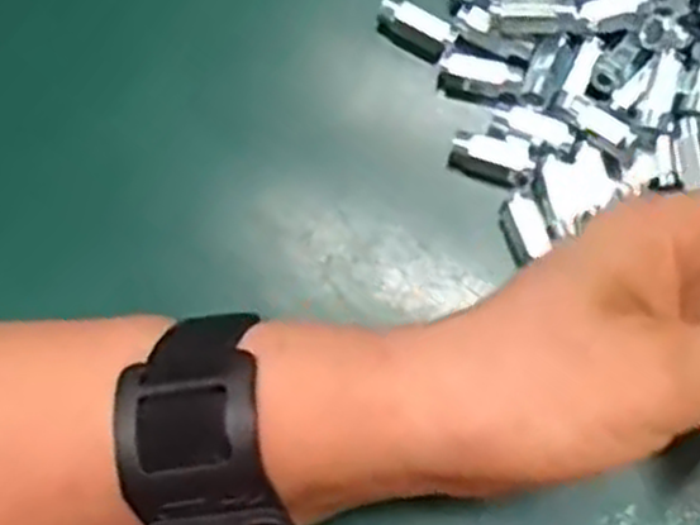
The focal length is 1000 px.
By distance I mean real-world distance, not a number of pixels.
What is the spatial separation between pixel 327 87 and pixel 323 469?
0.536m

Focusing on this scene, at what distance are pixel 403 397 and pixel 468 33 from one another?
148 mm

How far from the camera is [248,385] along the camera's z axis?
0.245 m

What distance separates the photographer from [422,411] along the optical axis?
0.234m

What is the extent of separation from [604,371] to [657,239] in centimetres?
3.5

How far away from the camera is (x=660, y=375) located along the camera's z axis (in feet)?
0.713

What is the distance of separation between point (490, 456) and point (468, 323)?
32mm

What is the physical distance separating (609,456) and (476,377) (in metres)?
0.035

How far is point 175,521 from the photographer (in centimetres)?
25.5

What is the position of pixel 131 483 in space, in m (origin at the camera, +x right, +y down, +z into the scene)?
(-0.052, 0.053, 0.246)

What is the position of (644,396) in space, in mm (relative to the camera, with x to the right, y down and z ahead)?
(65, 30, 218)

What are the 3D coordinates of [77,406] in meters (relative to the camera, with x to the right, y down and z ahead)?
(-0.065, 0.035, 0.247)

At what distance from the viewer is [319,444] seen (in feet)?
0.780

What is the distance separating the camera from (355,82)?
75.0 centimetres

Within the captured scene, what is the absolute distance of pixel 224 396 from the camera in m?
0.243

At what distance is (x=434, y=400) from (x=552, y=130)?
0.391ft

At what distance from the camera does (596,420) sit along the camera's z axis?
0.726 ft

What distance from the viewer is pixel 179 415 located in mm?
242
